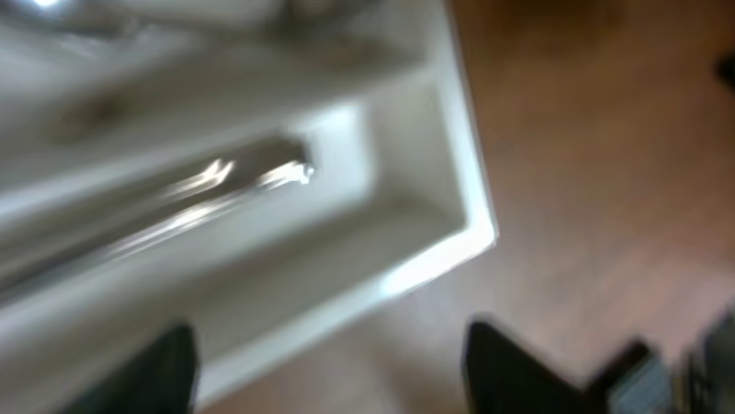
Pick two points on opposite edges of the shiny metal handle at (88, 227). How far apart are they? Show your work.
Physical size ≈ 3.0 cm
Opposite edges: (80, 204), (100, 260)
Size in the image = √((100 − 80)² + (260 − 204)²) = 59 px
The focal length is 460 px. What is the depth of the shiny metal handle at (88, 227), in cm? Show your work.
Distance from the camera = focal length × physical size / size in the image = 460 × 3.0 / 59 = 23.4 cm
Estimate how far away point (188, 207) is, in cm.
24.8
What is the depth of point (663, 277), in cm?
47.9
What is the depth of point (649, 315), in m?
0.472
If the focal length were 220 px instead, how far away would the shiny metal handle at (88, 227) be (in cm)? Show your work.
Distance from the camera = focal length × physical size / size in the image = 220 × 3.0 / 59 = 11.2 cm
